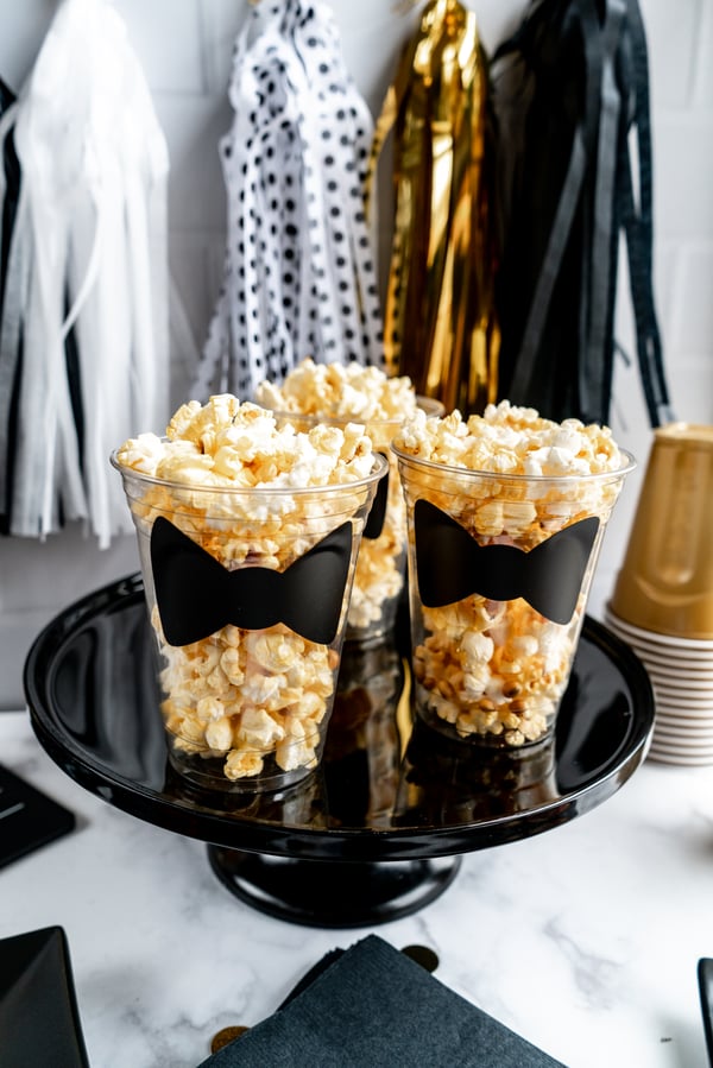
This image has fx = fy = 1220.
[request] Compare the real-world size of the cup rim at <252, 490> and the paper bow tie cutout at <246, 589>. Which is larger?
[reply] The cup rim
